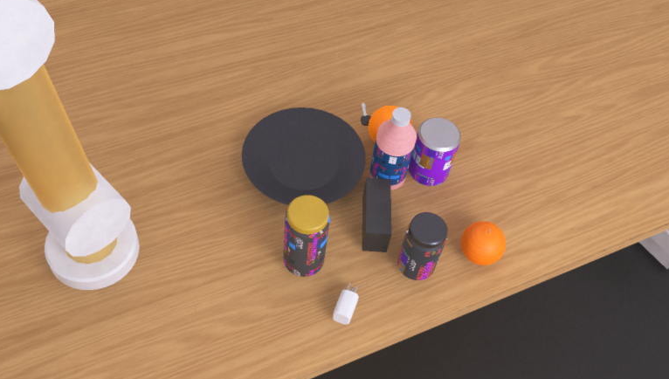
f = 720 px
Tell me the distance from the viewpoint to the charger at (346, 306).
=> 111 cm
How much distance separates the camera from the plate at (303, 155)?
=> 130 cm
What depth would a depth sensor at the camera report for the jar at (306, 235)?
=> 106 cm
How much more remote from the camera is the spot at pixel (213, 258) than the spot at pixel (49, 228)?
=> 17 cm
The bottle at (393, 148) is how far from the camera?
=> 118 cm
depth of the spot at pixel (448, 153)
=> 121 cm
